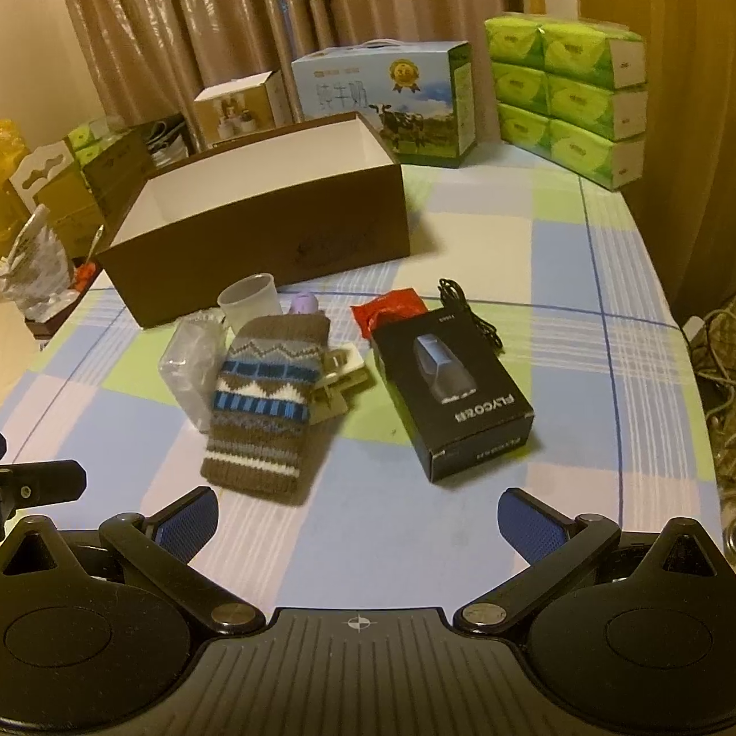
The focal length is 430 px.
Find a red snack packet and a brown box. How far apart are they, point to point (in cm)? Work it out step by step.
Red snack packet: pixel (399, 303), depth: about 38.7 cm
Brown box: pixel (307, 200), depth: about 39.5 cm
Offset across the image: about 14.0 cm
Depth offset = 39.5 - 38.7 = 0.8 cm
Straight-line distance = sqrt(offset across the image^2 + depth offset^2) = sqrt(14.0^2 + 0.8^2) = 14.0 cm
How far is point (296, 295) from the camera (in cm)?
45.9
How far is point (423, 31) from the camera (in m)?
1.037
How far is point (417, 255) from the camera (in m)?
0.469
